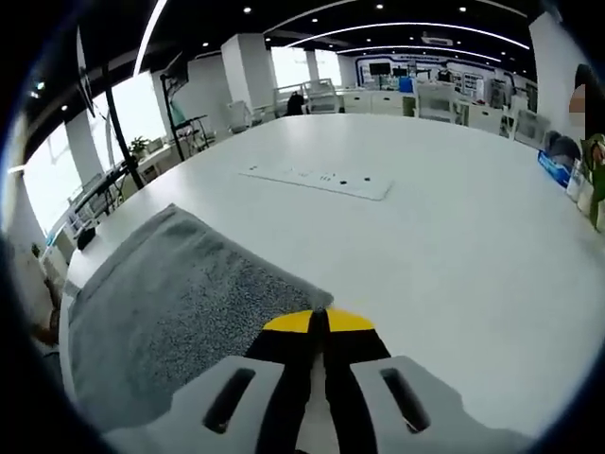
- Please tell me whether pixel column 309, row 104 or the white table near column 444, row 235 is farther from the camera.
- pixel column 309, row 104
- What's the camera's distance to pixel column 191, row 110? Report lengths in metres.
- about 3.502 metres
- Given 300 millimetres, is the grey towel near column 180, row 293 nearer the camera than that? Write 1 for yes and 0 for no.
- 1
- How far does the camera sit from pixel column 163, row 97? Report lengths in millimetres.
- about 2912 millimetres
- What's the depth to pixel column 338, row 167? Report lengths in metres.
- about 0.311 metres
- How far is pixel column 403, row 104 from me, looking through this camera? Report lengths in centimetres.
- about 188.0 centimetres
